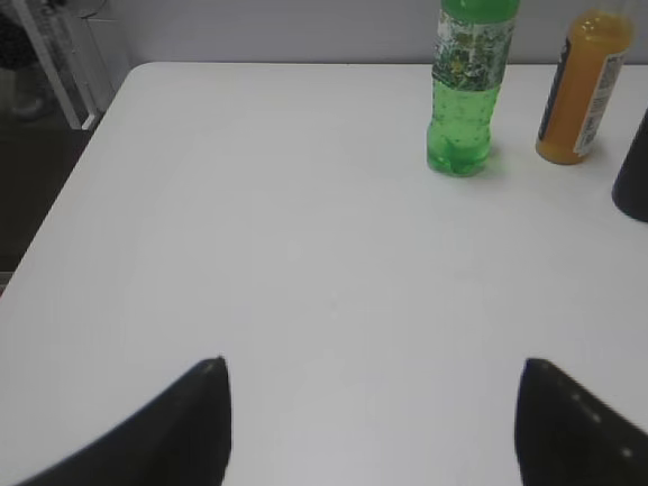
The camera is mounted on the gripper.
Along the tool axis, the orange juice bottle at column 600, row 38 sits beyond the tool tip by 34.9 centimetres.
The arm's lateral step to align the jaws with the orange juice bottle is 17.5 centimetres right.
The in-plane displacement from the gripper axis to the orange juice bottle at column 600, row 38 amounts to 17.5 centimetres right and 7.8 centimetres up.
